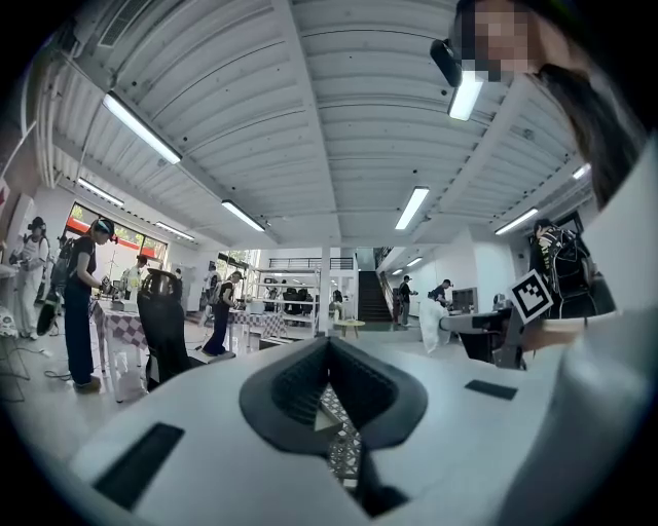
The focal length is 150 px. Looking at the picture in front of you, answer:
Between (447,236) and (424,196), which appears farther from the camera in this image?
(447,236)

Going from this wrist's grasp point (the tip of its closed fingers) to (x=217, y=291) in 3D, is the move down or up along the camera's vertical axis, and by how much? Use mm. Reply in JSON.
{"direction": "down", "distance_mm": 419}

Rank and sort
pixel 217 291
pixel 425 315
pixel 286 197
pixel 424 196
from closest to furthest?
pixel 425 315
pixel 424 196
pixel 217 291
pixel 286 197

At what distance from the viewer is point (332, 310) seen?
4400 millimetres

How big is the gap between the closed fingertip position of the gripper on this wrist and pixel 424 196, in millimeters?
2412

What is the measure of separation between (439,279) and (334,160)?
184.45 inches

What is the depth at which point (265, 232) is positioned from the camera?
3.758 meters

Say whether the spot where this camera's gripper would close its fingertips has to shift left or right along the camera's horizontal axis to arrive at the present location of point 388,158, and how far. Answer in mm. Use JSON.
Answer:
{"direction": "right", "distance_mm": 799}

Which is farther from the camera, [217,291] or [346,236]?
[346,236]

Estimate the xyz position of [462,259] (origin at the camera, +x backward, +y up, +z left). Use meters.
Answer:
(-3.349, 0.090, -3.548)

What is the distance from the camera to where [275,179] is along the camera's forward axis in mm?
2212

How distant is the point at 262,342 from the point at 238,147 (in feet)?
7.380

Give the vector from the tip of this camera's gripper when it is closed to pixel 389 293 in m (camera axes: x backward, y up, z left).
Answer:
(-4.998, -1.006, -2.116)

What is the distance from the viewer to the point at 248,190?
7.909 ft

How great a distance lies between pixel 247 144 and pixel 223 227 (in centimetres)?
284.5

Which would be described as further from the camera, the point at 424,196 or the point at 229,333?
the point at 229,333

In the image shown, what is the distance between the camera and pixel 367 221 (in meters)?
3.435

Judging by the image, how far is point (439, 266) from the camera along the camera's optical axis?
14.466 feet

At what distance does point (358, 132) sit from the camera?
4.731ft

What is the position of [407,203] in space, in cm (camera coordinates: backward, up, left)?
(-207.9, 87.8, -118.8)

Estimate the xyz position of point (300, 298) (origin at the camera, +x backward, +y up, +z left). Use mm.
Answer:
(-4428, -1044, 788)

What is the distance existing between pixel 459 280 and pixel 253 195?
17.243 feet

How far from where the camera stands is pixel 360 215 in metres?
3.215

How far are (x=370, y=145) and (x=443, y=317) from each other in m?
2.097

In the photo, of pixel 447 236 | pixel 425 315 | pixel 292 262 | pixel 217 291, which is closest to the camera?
pixel 425 315

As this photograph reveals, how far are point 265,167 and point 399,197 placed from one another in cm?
228.0

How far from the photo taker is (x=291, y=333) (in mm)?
3547
